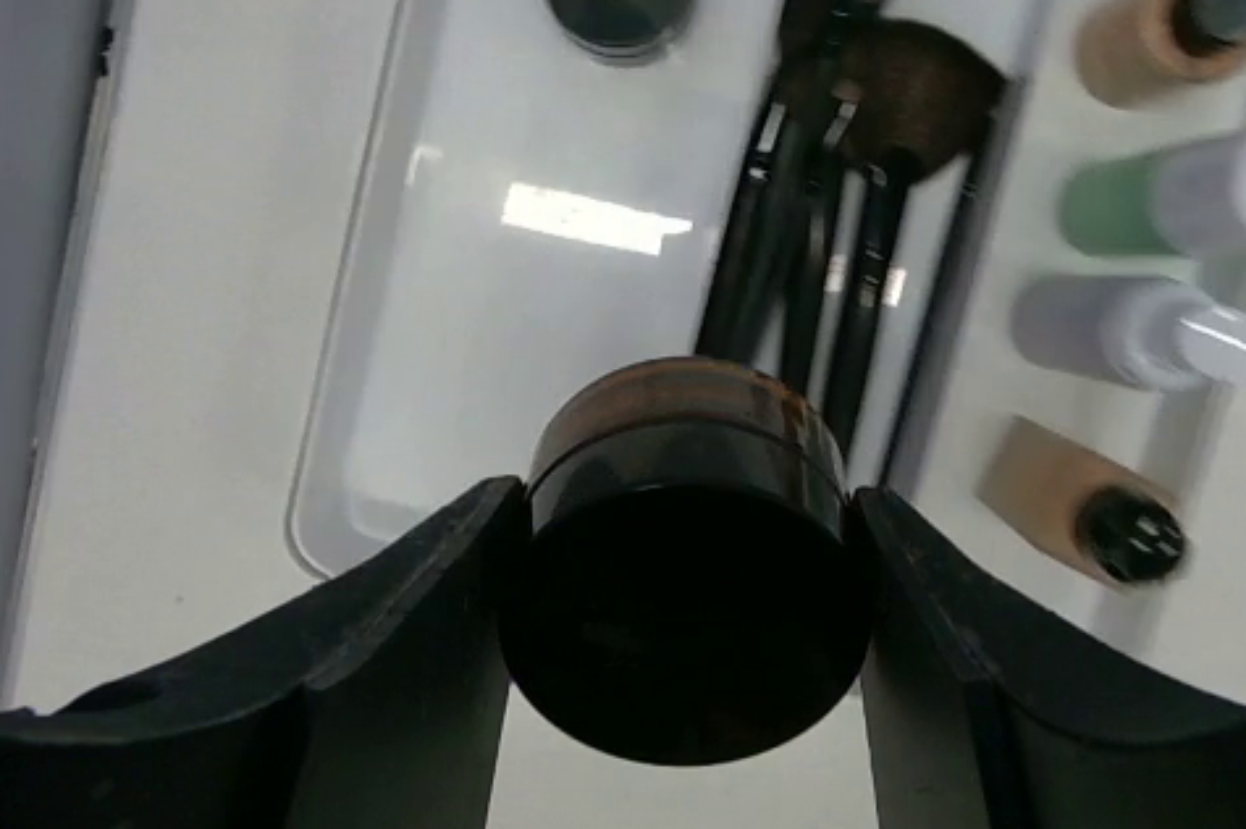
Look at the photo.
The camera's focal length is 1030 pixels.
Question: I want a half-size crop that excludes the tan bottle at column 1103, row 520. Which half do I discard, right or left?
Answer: Right.

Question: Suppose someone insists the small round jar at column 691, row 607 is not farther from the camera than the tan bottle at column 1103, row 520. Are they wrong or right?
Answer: Right.

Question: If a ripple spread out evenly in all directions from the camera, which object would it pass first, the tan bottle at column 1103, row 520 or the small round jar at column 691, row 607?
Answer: The small round jar.

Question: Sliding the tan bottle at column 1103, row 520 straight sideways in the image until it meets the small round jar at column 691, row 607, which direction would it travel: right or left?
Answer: Left.

